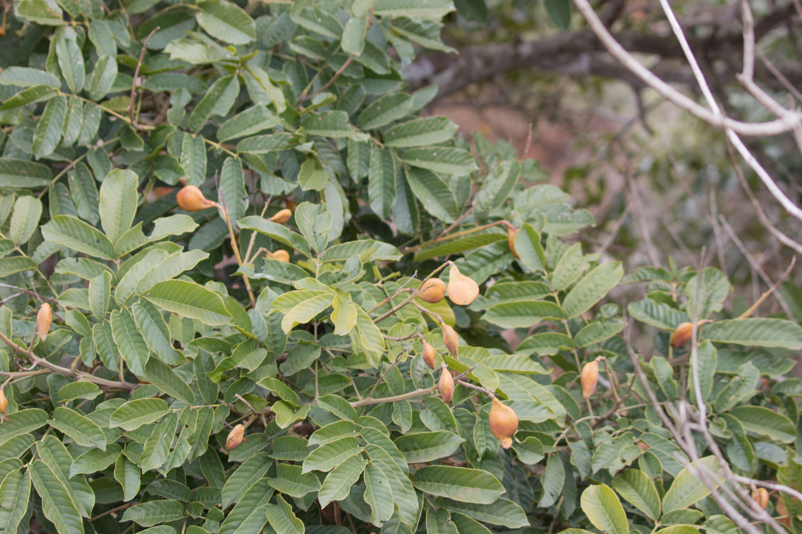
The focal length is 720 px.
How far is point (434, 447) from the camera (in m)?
0.450
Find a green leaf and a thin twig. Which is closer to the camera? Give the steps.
Green leaf: at (460, 245), depth ≈ 57.4 cm
Thin twig: at (755, 265), depth ≈ 71.0 cm
Depths: 57.4 < 71.0
Answer: green leaf
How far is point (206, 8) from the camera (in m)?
0.604
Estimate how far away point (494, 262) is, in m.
0.587
